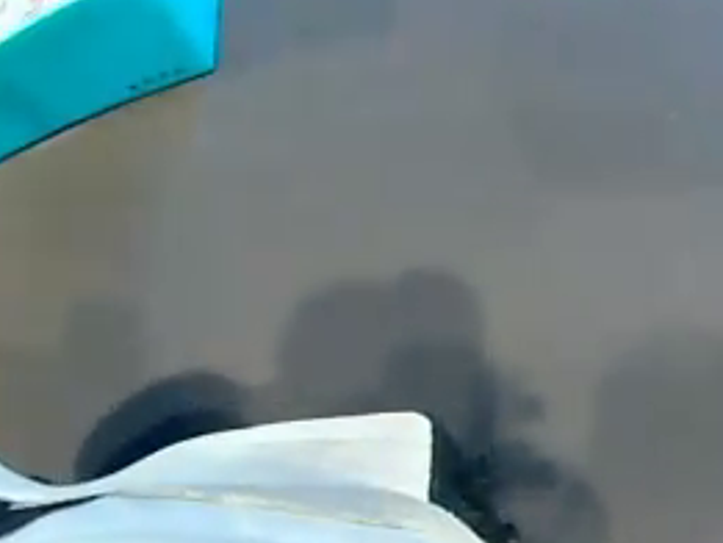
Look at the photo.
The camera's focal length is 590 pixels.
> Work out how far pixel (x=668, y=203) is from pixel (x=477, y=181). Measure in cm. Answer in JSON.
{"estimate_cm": 13.7}
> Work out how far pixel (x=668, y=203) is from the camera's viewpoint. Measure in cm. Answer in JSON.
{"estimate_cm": 37.4}
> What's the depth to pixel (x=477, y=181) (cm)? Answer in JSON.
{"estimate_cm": 39.5}
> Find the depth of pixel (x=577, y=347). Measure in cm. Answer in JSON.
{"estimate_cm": 36.4}
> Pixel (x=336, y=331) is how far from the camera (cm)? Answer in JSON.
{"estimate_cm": 38.9}
